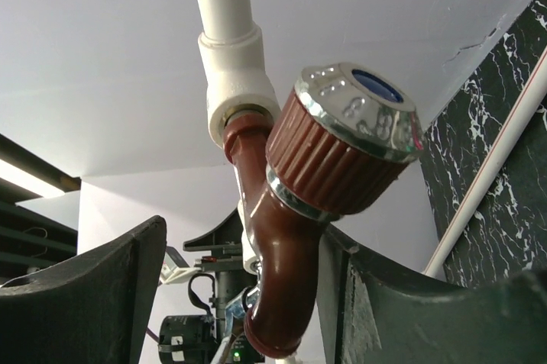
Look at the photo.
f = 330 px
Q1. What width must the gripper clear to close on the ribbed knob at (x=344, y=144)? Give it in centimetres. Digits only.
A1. 3.3

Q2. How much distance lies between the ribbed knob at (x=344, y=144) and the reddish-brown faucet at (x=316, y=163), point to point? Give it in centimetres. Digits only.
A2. 0.9

